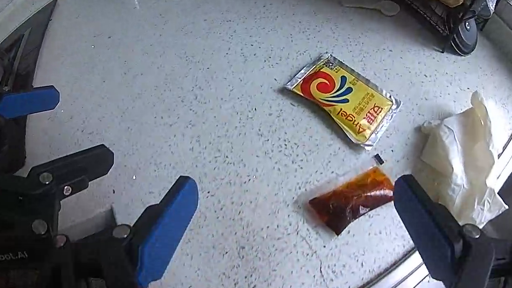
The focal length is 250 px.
Longest side of the yellow packet — how long? A rough figure will do. -> About 10 cm
In terms of distance to the camera, which is greater: the yellow packet or the crumpled tissue? -> The yellow packet
Can you see whether the counter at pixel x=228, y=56 or the red sauce sachet is farther from the camera? -> The counter
